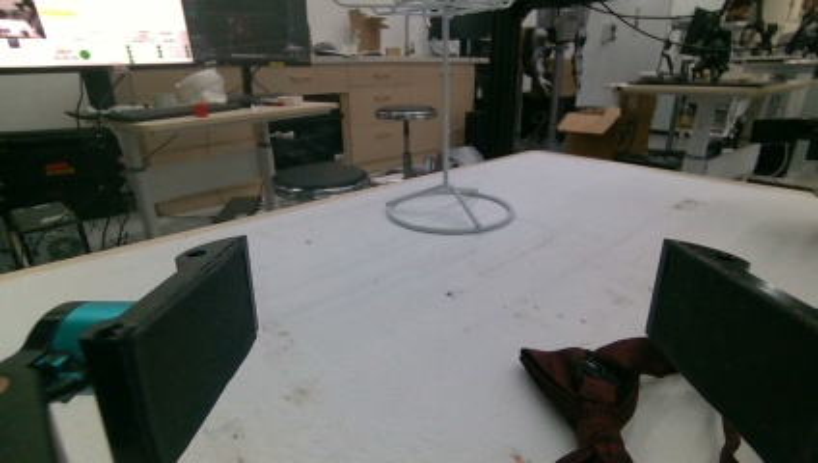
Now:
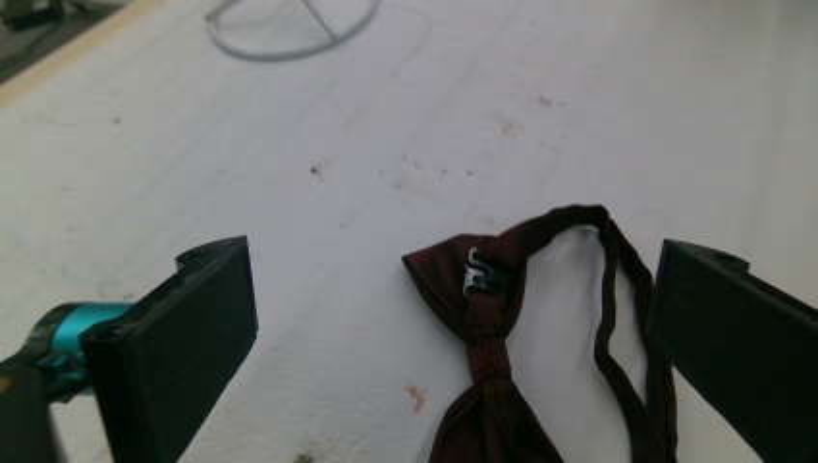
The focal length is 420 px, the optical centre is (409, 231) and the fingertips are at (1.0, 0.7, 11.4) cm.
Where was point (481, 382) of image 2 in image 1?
[594, 443]
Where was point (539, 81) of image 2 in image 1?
[647, 279]
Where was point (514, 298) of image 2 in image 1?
[626, 398]
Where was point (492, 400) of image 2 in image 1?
[605, 456]
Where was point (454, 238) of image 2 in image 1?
[567, 349]
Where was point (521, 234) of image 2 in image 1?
[633, 346]
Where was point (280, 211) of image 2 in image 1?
[417, 311]
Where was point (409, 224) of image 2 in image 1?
[526, 341]
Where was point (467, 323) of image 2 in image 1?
[582, 396]
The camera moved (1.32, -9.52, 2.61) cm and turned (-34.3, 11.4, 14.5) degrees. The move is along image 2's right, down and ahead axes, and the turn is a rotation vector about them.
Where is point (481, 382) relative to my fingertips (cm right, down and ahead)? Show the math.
Same point in image 1: (594, 443)
Lens distortion: small
Corrected for the turn = (594, 443) rotated by (34.3, -11.4, -14.5) degrees = (501, 138)
Shift in y = 138 − 382 = -244 px
Pixels from centre = 138 − 231 = -93 px
Depth = (focal length × move down − pixels from centre × move ahead) ÷ shift = (420 × (-9.52) − (-93) × 2.61) ÷ (-244) = (-3998.4 − (-242.73)) ÷ (-244) = -3755.67 ÷ (-244) = 15.4 cm
Right of the camera = (x − centre x) × depth ÷ focal length = (481 − 409) × 15.4 ÷ 420 = 2.6 cm
Down from the camera = (y − centre y) × depth ÷ focal length = (382 − 231) × 15.4 ÷ 420 = 5.5 cm
Offset = (right, down, depth) − fingertips = (2.6, 5.5, 15.4) − (1.0, 0.7, 11.4) = (1.6, 4.8, 4.0) cm
Is that point where the fingertips would close? no
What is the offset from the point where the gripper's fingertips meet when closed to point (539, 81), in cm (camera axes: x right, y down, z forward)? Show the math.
Same point in image 1: (647, 279)
Lens distortion: small
Corrected for the turn = (647, 279) rotated by (34.3, -11.4, -14.5) degrees = (544, -39)
Shift in y = -39 − 81 = -120 px
Pixels from centre = -39 − 231 = -270 px
Depth = (focal length × move down − pixels from centre × move ahead) ÷ shift = (420 × (-9.52) − (-270) × 2.61) ÷ (-120) = (-3998.4 − (-704.7)) ÷ (-120) = -3293.7 ÷ (-120) = 27.4 cm
Right of the camera = (x − centre x) × depth ÷ focal length = (539 − 409) × 27.4 ÷ 420 = 8.5 cm
Down from the camera = (y − centre y) × depth ÷ focal length = (81 − 231) × 27.4 ÷ 420 = -9.8 cm
Offset = (right, down, depth) − fingertips = (8.5, -9.8, 27.4) − (1.0, 0.7, 11.4) = (7.5, -10.5, 16.0) cm
Is that point where the fingertips would close? no
